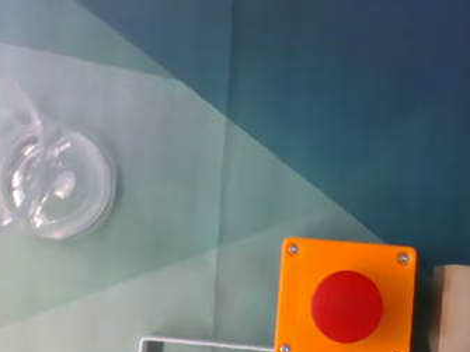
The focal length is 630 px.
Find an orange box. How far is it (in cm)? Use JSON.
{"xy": [316, 260], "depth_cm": 36.4}
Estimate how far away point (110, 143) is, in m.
0.430
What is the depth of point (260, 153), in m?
0.432
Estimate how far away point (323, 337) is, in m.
0.362
